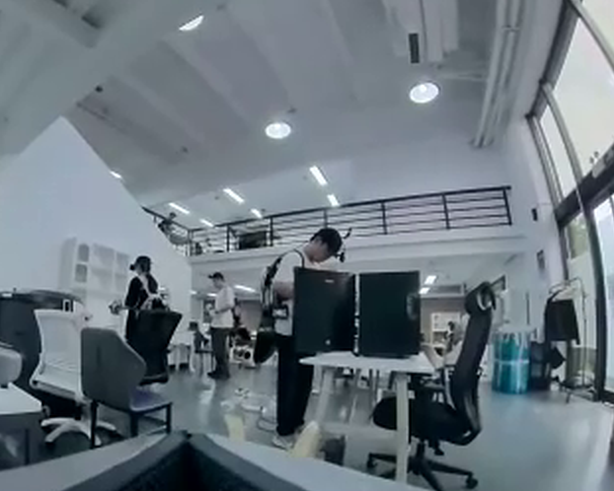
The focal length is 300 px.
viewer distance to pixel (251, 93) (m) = 5.72
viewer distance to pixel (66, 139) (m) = 2.80
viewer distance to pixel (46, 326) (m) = 1.22
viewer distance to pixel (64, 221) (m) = 2.60
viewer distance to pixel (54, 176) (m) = 2.51
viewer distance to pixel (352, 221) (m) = 6.40
